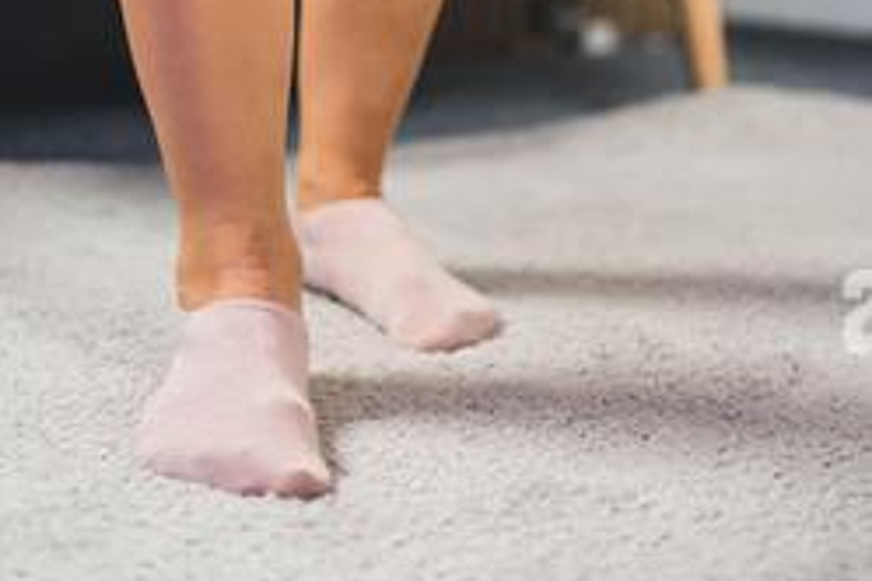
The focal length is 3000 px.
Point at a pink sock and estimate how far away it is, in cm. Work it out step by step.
Position in the image: (390, 278)
Edge pixels: (302, 215), (485, 341)
Size in pixels = √((485 − 302)² + (341 − 215)²) = 222 px
Physical size ≈ 14.1 cm
Depth = focal length × physical size ÷ size in pixels = 3000 × 14.1 ÷ 222 = 190.5 cm
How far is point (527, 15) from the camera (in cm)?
365.0
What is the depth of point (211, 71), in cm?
165.0
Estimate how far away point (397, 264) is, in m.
1.910
